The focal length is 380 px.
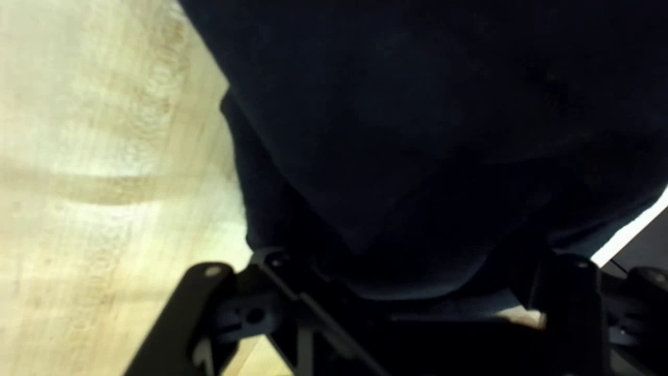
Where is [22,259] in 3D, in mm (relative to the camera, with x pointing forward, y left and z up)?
(141, 115, -26)

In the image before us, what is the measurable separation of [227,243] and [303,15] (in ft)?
0.342

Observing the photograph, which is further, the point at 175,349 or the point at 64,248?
the point at 64,248

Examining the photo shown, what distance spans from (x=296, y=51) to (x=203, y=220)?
0.083 meters

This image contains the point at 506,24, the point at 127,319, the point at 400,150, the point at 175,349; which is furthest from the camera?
the point at 127,319

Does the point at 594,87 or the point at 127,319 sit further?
the point at 127,319

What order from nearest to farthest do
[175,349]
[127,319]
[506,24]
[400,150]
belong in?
[175,349]
[506,24]
[400,150]
[127,319]

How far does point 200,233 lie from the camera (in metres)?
0.163

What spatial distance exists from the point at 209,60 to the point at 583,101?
121 millimetres

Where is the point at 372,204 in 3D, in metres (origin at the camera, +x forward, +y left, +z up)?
(0.139, -0.014, -0.006)

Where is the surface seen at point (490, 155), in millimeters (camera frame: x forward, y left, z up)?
(132, -54, 11)

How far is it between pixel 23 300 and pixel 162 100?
0.103 meters

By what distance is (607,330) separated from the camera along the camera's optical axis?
0.278 ft

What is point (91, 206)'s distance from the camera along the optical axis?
139 mm

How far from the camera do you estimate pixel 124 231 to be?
149mm

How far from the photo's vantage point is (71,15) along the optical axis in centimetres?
10.4

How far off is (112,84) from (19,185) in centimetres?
4.7

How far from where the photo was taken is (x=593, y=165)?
13.8 centimetres

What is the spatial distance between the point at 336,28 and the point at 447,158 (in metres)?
0.057

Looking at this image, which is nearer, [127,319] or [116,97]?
[116,97]

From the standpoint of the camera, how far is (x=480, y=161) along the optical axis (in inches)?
5.27

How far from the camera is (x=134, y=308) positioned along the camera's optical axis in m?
0.175

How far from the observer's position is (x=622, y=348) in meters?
0.115
